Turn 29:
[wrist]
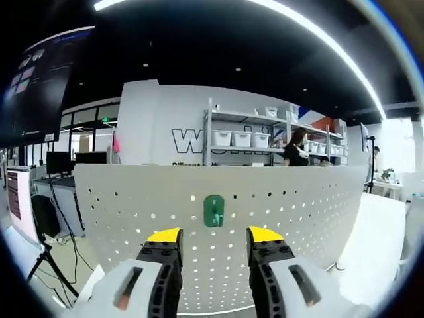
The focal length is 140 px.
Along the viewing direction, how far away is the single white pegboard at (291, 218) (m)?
0.19 metres
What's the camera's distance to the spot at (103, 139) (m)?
2.56 metres
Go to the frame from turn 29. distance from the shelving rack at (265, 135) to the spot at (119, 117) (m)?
2.81 metres
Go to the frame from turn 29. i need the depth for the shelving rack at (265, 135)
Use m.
2.32 metres
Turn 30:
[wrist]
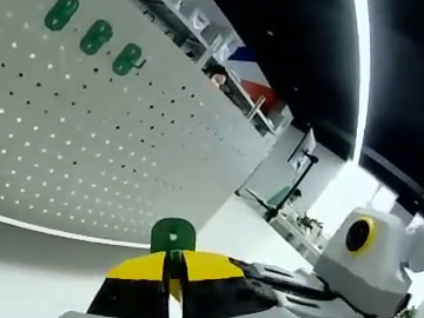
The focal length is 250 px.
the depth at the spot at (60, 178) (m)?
0.31 metres
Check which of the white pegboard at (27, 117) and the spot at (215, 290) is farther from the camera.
The white pegboard at (27, 117)
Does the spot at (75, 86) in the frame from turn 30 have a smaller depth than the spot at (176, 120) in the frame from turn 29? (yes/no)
Yes
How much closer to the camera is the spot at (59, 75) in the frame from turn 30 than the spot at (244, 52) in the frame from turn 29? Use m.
1.49 metres
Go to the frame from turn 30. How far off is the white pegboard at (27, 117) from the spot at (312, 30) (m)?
3.23 metres
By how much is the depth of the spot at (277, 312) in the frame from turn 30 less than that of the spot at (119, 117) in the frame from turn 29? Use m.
2.17 metres
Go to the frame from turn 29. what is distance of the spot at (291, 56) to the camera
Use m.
1.57 metres
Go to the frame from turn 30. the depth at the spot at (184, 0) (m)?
2.72 metres
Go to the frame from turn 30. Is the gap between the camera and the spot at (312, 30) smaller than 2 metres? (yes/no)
No
